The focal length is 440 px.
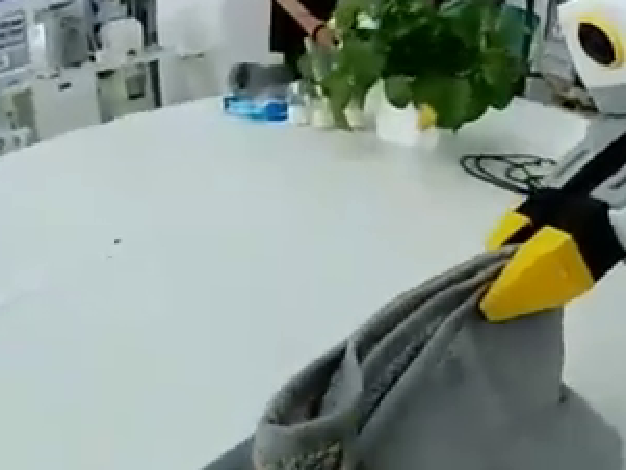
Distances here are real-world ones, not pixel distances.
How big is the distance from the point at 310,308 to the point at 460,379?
0.185m

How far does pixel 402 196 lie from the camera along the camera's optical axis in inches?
21.67

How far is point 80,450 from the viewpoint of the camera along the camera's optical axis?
20.9 centimetres

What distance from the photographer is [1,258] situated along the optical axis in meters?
0.397

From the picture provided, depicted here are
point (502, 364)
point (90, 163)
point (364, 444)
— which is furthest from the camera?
point (90, 163)

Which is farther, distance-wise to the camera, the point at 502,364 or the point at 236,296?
the point at 236,296

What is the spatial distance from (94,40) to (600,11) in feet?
11.833

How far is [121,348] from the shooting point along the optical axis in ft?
0.948

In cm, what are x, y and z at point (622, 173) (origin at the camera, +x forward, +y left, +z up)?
(15.3, -13.0, 3.1)

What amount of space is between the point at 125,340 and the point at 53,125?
239.9 cm

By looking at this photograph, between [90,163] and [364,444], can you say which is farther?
[90,163]

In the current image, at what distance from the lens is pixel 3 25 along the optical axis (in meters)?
4.674

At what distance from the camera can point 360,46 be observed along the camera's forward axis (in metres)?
0.654

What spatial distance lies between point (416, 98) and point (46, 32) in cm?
328.8

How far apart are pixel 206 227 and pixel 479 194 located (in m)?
0.366

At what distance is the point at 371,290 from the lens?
363 millimetres

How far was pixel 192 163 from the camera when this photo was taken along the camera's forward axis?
2.098 feet

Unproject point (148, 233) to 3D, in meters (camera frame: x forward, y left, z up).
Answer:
(0.442, 0.173, 0.005)

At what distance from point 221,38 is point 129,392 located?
10.156ft

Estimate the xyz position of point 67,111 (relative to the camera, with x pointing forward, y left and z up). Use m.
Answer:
(2.179, 1.394, 0.751)

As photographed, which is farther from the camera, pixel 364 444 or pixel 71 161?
pixel 71 161

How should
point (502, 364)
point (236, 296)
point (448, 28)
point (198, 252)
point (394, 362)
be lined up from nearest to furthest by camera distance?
point (394, 362), point (502, 364), point (236, 296), point (198, 252), point (448, 28)

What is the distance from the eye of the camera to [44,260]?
394 mm
